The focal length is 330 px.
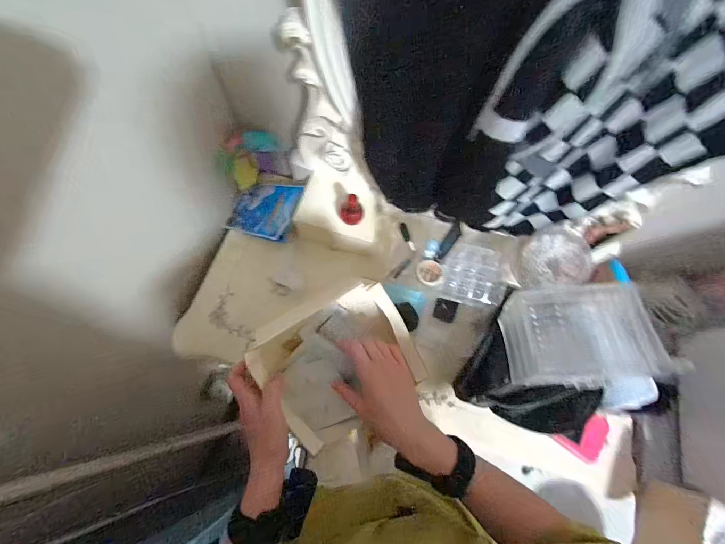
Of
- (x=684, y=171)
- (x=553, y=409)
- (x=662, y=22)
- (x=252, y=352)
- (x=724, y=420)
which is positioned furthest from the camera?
(x=724, y=420)

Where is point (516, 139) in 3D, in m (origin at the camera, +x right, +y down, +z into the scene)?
(0.176, -0.152, 0.371)

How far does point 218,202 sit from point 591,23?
71.1 centimetres

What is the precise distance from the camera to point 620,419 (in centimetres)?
65.1

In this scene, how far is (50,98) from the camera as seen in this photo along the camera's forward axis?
440 mm

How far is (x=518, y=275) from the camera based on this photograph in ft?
2.128

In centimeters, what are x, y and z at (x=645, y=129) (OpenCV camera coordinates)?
(32.4, -16.4, 37.2)

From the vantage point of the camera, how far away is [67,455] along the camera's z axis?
18.14 inches

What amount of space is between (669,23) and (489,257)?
0.384 m

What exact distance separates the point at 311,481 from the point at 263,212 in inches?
22.04

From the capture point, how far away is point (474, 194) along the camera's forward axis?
484mm

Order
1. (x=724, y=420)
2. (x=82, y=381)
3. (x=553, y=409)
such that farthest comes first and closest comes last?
(x=724, y=420), (x=553, y=409), (x=82, y=381)

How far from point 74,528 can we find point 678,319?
115.3cm

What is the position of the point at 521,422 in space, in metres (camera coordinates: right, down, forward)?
(0.294, 0.277, 0.600)

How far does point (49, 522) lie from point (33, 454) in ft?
0.322

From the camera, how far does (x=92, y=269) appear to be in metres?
0.524

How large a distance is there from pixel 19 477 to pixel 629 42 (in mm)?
790

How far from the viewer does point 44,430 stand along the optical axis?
0.437 meters

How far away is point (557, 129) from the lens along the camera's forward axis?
1.153ft

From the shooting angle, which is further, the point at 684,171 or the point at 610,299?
the point at 610,299

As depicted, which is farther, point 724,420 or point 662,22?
point 724,420

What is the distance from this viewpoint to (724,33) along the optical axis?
10.93 inches

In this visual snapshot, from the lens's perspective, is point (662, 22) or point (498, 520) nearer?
point (662, 22)
